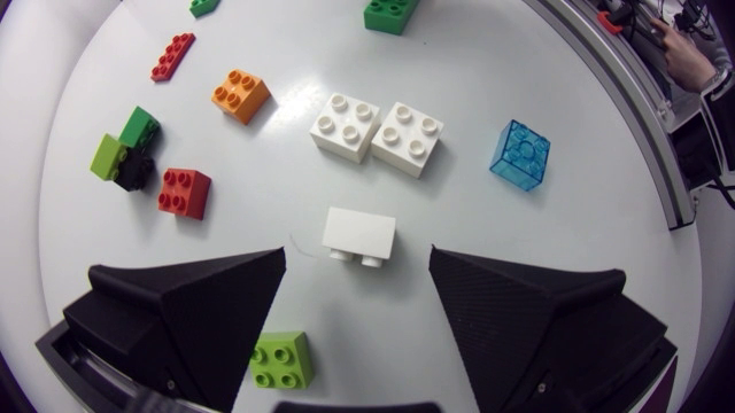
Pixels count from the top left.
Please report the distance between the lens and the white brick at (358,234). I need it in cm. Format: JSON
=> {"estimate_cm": 11.6}
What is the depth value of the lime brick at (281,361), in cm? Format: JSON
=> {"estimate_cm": 11.0}
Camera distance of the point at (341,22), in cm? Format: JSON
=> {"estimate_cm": 19.7}
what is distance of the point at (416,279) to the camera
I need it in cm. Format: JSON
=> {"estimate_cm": 13.6}
